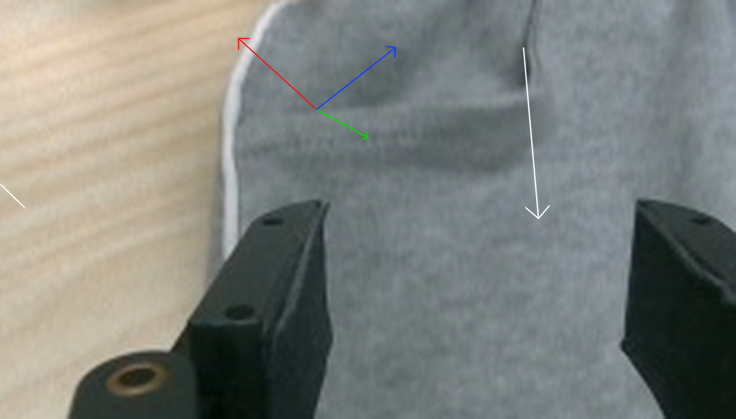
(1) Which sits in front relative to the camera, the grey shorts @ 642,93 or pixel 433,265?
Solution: Pixel 433,265.
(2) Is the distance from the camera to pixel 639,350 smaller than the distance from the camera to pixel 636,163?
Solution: Yes.
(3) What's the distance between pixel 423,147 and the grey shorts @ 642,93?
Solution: 67 mm.
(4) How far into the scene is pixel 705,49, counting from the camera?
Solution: 182 mm.
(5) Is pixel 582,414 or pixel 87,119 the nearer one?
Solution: Pixel 582,414.
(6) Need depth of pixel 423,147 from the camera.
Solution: 159 mm.
